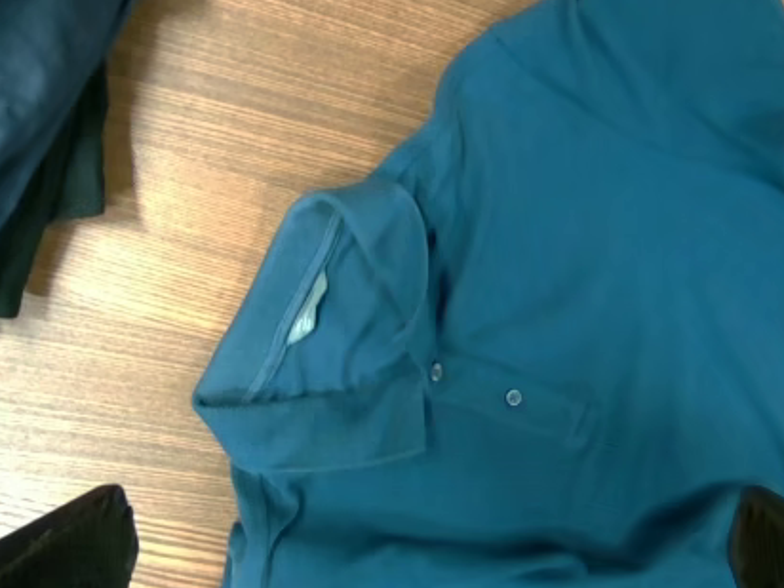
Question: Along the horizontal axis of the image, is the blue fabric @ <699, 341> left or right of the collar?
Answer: right

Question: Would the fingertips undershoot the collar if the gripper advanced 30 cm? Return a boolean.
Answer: false

